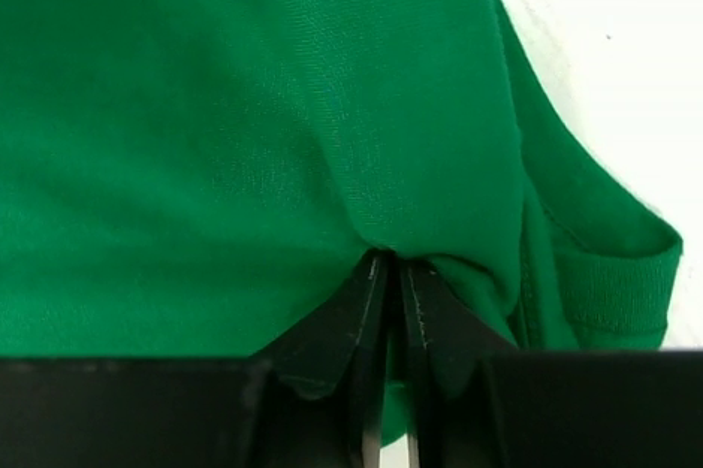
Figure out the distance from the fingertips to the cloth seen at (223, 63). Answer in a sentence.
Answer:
Right now, the cloth is 2.5 inches from the gripper tips.
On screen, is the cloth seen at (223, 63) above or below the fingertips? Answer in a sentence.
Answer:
In the image, the cloth seen at (223, 63) is above the fingertips.
